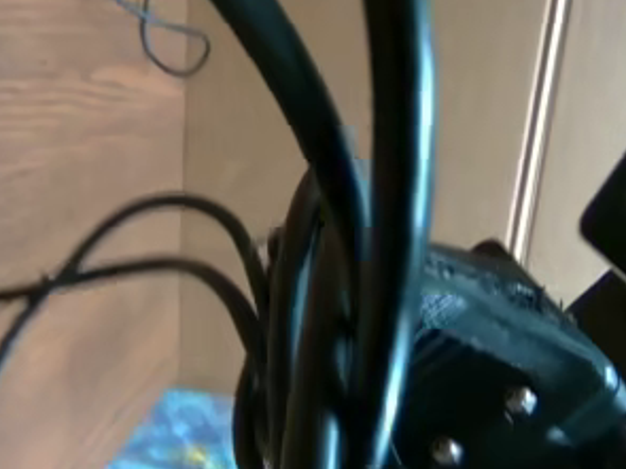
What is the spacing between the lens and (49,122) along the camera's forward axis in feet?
1.844

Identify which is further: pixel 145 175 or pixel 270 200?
pixel 270 200

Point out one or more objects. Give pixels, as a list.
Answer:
- cables [397,141]

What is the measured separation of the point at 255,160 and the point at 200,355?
11.40 inches

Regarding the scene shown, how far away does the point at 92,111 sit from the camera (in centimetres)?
63.5

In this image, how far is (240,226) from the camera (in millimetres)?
858

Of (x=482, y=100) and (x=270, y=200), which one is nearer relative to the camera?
(x=482, y=100)

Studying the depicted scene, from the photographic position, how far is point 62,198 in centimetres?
59.8

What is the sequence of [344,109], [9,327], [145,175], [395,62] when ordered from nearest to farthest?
1. [395,62]
2. [9,327]
3. [145,175]
4. [344,109]

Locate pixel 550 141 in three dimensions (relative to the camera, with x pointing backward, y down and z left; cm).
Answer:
(-81.5, -11.0, -28.0)

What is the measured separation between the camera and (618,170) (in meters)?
0.191

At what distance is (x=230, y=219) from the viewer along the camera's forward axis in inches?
34.99

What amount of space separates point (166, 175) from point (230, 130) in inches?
4.00

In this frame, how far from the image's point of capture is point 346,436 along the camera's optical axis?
0.078m

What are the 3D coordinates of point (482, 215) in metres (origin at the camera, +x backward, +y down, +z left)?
(-0.854, -0.023, -0.210)

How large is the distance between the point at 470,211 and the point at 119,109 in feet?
1.407

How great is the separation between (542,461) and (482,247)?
2.67 inches

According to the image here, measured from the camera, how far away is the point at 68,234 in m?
0.613
